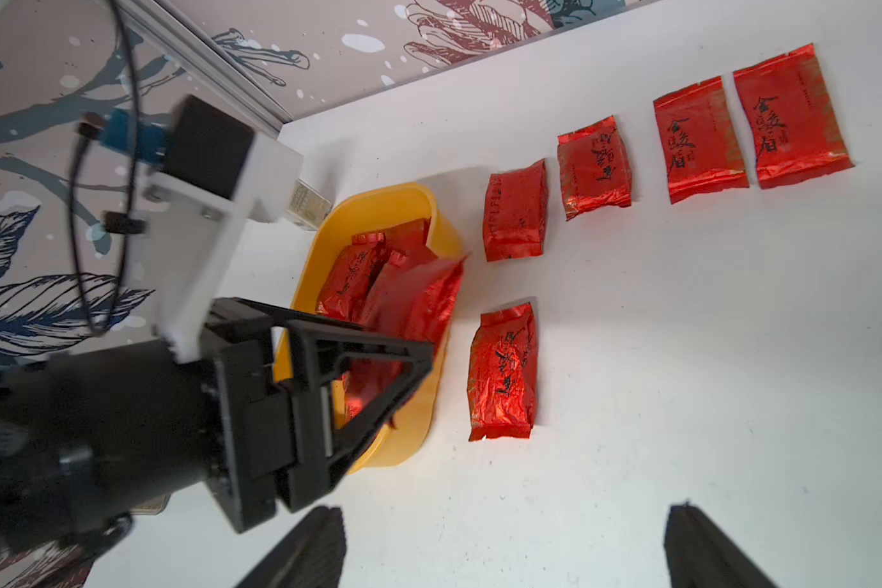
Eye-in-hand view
The distance separating the shallow yellow-orange plastic storage box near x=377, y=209 from the fingertips is 39.3 cm.
